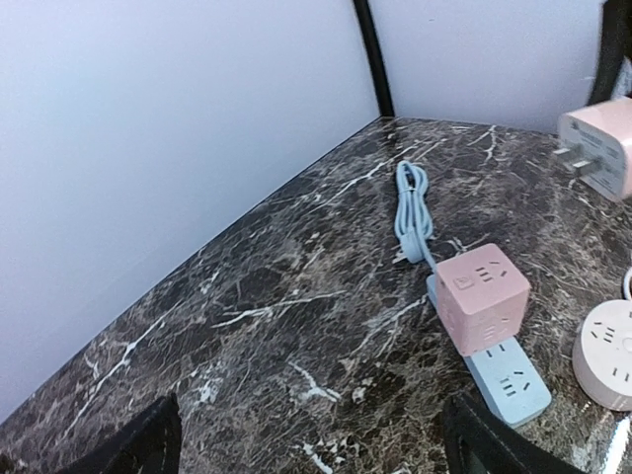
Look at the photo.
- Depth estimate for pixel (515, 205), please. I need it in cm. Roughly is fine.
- 41 cm
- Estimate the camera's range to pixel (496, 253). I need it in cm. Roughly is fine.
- 25 cm
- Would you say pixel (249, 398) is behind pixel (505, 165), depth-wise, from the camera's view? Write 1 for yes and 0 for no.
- 0
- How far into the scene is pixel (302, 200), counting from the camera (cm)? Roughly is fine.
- 58 cm
